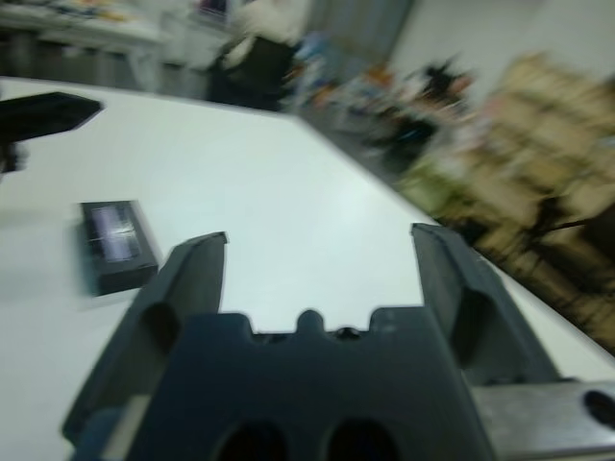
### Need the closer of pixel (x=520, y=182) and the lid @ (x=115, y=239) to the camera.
lid @ (x=115, y=239)

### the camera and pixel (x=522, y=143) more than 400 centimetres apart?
no

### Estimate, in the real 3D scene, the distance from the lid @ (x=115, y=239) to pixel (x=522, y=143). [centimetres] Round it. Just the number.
305

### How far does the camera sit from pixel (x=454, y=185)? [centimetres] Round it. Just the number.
224

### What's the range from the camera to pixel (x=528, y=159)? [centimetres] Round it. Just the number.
240

